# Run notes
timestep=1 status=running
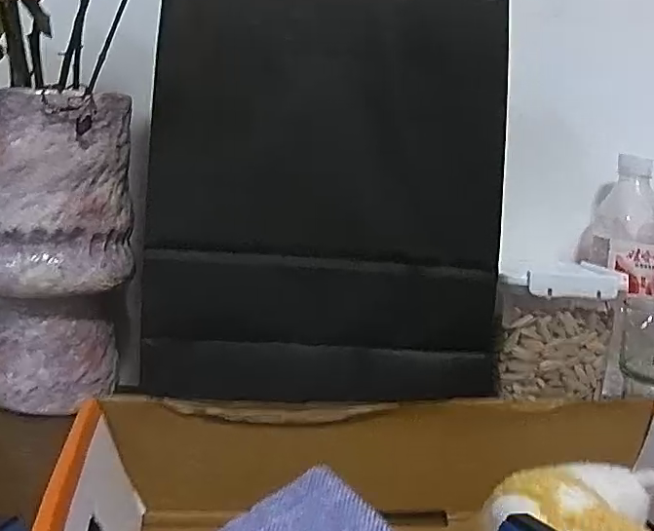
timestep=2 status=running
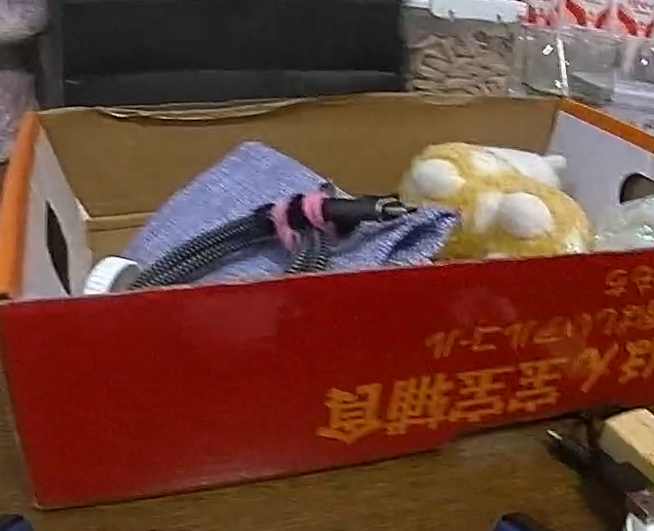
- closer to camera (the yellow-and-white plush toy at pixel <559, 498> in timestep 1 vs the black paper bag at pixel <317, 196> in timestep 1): the yellow-and-white plush toy
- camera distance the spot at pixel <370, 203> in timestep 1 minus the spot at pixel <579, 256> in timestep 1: -139 mm
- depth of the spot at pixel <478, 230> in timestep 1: 522 mm
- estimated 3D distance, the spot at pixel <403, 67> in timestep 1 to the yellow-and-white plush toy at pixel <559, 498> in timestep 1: 326 mm
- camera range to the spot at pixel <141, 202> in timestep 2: 402 mm
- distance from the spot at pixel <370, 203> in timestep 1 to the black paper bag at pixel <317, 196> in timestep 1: 38 mm
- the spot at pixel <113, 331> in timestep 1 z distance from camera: 556 mm
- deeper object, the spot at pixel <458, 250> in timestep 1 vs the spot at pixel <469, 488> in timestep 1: the spot at pixel <458, 250> in timestep 1
